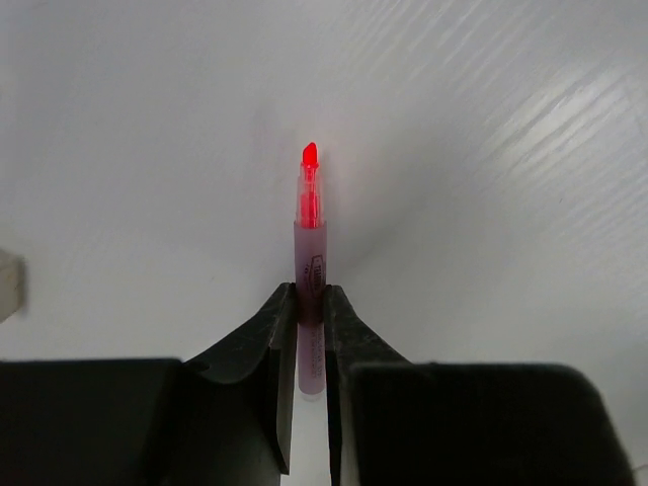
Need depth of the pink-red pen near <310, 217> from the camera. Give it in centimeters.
Approx. 12.6 cm.

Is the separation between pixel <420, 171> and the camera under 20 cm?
Yes.

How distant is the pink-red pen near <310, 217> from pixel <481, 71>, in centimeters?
Approx. 6.9 cm.

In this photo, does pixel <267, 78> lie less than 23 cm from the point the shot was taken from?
Yes.

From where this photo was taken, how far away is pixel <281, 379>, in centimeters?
Approx. 9.1 cm.

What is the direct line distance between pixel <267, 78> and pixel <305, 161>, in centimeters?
Approx. 3.0 cm.

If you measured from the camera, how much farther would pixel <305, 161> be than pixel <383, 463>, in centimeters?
Approx. 9.8 cm.

